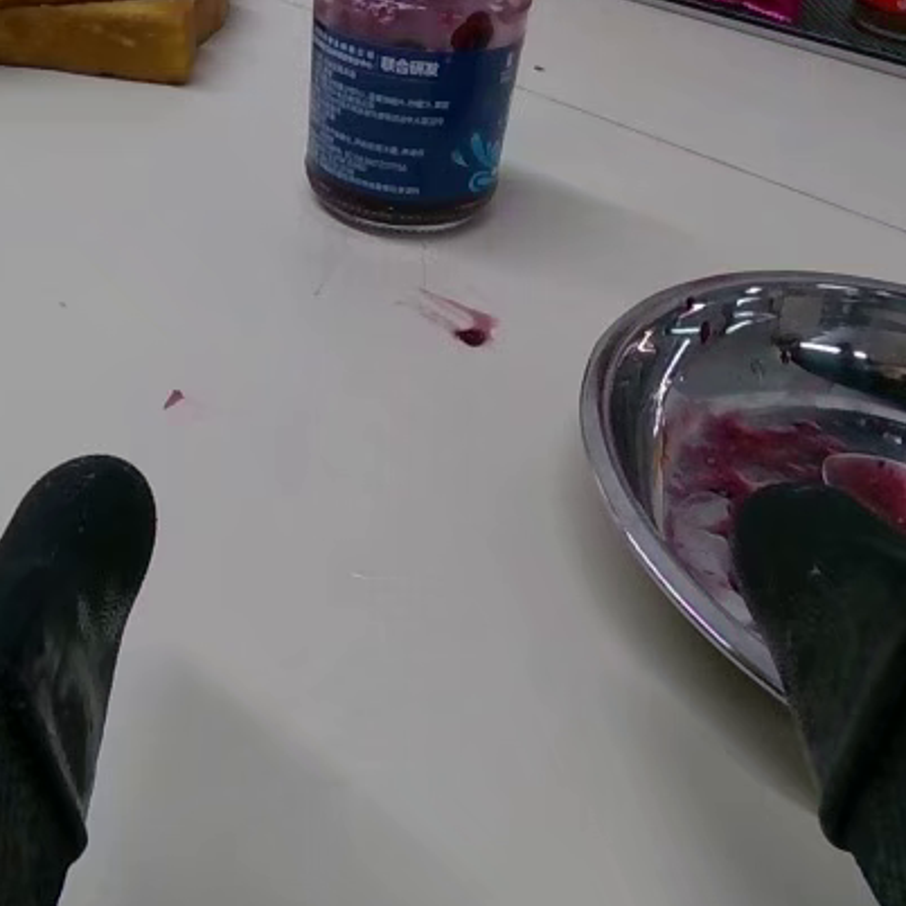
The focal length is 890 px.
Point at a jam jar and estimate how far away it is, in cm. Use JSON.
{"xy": [422, 1], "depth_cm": 21.2}
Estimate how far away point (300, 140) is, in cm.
29.4
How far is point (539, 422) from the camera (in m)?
0.196
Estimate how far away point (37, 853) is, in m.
0.072
